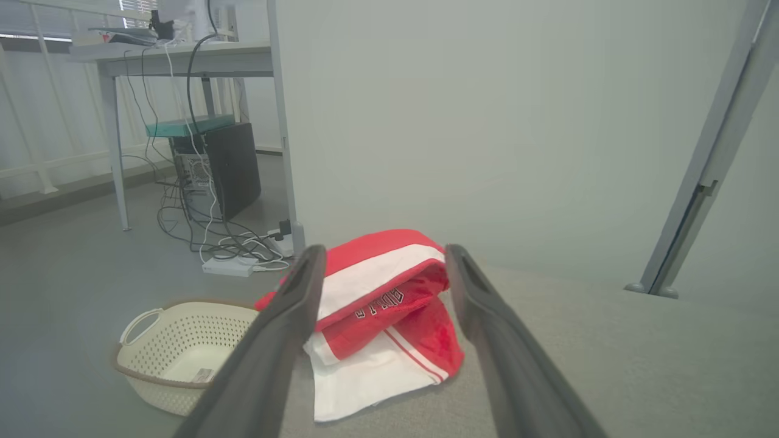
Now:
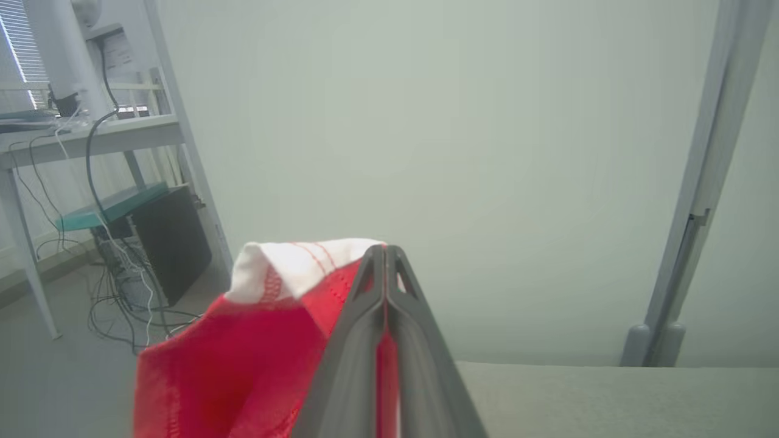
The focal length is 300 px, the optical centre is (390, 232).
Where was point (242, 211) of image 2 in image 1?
[309, 129]
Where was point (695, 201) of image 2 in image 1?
[704, 173]
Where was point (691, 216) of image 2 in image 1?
[699, 186]
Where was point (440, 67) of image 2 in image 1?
[497, 20]
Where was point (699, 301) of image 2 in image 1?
[695, 269]
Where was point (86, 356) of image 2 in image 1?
[150, 248]
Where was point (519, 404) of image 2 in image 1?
[508, 280]
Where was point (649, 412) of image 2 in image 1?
[611, 300]
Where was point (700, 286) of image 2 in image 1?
[698, 254]
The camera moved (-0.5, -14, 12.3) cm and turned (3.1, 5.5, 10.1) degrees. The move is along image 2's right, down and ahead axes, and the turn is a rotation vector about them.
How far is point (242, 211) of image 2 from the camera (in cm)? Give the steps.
In image 1: (309, 129)
Lens distortion: small
Without the rotation = (309, 129) rotated by (-3.1, -5.5, -10.1) degrees = (263, 162)
Disparity in y = 162 - 211 = -49 px
Pixels from centre = 162 - 232 = -70 px
Depth = (focal length * move down - pixels from centre * move ahead) / disparity = (300 * (-14) - (-70) * 12.3) / (-49) = (-4200 - (-861)) / (-49) = -3339 / (-49) = 68.1 cm
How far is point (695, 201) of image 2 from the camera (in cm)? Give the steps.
In image 1: (704, 173)
Lens distortion: too large to triangulate
Estimated depth ~ 52.7 cm
